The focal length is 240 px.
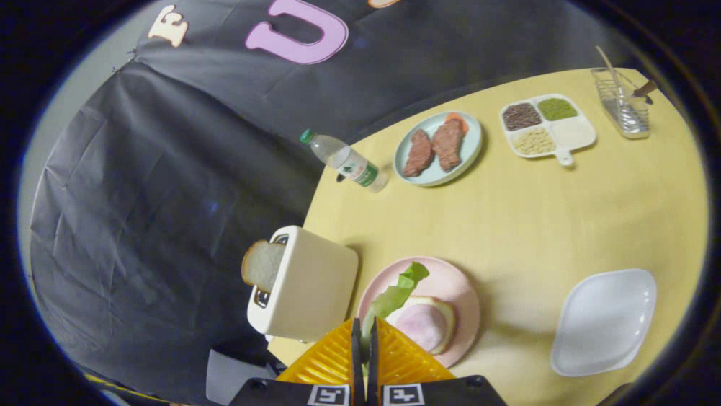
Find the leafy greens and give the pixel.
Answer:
(397, 295)

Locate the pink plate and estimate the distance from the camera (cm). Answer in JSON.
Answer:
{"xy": [461, 287], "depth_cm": 28.0}

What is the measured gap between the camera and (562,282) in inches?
7.52

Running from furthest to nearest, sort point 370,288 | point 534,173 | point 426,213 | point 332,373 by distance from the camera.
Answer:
point 426,213 > point 370,288 > point 534,173 > point 332,373

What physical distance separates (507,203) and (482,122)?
24.0 cm

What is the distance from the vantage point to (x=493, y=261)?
28.0cm

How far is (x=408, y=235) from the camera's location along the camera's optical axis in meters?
0.43

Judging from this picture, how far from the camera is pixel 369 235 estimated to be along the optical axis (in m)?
0.51

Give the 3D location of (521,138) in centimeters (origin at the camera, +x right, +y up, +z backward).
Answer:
(26.9, 13.4, -32.0)

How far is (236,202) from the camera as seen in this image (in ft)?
2.76

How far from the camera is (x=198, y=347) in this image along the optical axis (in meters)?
0.62

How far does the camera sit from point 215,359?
0.59 metres

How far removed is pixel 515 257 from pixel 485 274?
0.163ft

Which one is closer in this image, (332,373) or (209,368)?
(332,373)

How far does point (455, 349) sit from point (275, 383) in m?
0.27

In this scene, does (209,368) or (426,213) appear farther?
(209,368)

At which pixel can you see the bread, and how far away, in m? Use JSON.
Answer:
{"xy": [432, 321], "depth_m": 0.255}

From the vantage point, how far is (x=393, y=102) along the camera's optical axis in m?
0.72

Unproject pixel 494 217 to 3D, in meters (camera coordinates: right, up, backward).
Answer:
(0.201, -0.020, -0.316)

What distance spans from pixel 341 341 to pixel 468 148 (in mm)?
434
